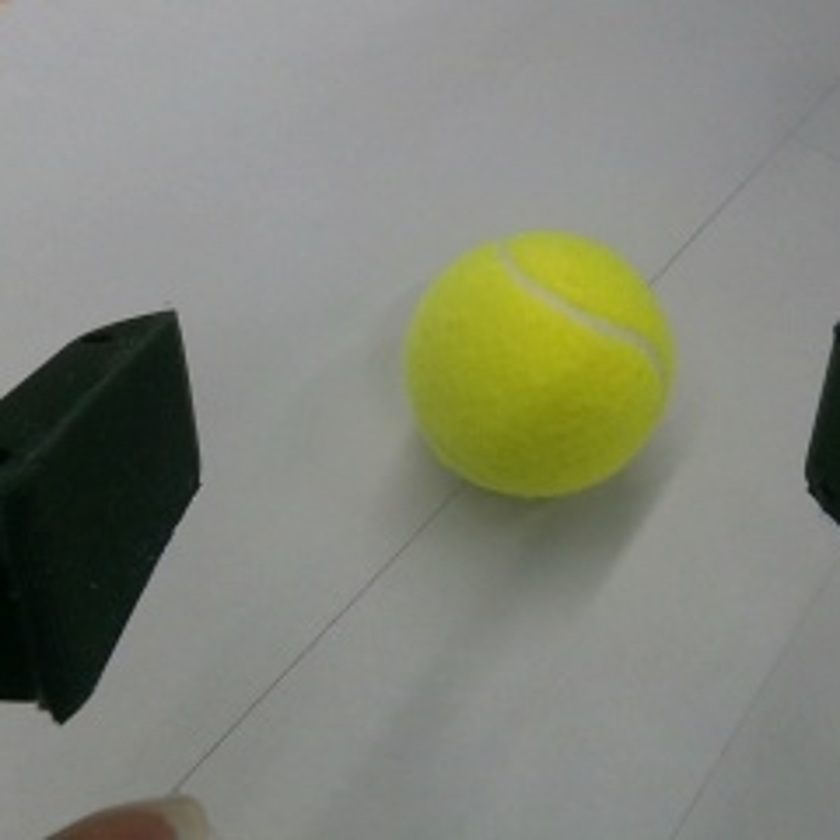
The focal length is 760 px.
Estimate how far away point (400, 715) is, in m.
0.179
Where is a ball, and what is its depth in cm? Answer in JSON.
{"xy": [540, 365], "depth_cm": 16.3}
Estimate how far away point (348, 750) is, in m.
0.175
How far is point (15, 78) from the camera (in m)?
0.299
